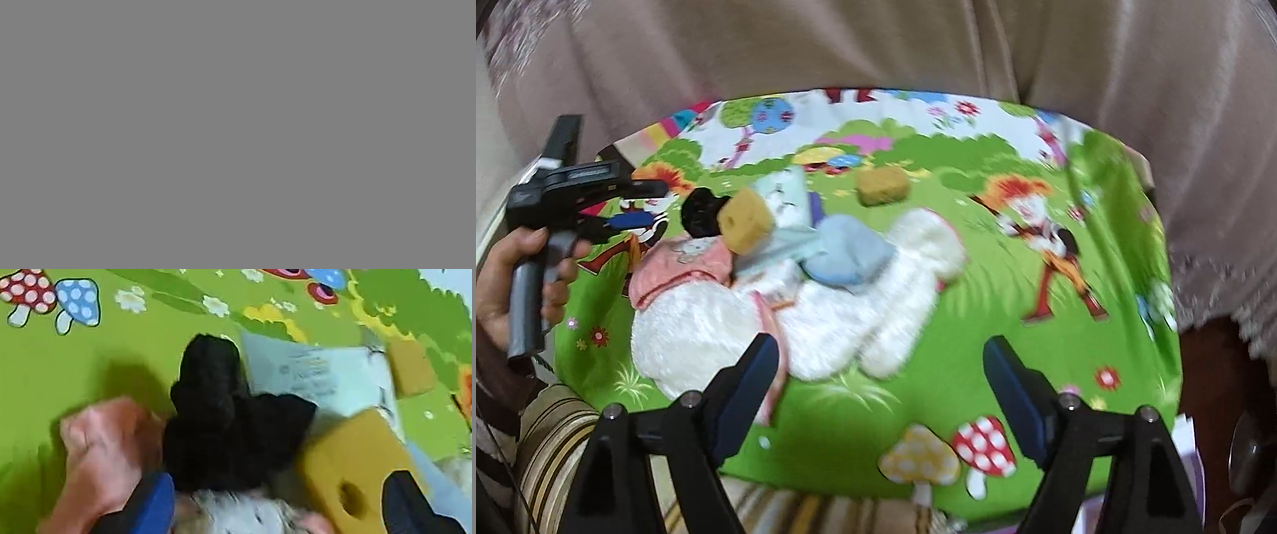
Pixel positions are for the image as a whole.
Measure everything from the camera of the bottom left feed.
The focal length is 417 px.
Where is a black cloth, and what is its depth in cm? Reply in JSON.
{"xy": [226, 428], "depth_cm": 16.6}
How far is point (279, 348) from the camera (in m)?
0.233
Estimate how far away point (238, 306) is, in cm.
29.9
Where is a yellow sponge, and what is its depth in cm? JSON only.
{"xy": [358, 481], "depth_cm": 19.2}
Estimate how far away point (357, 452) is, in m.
0.195
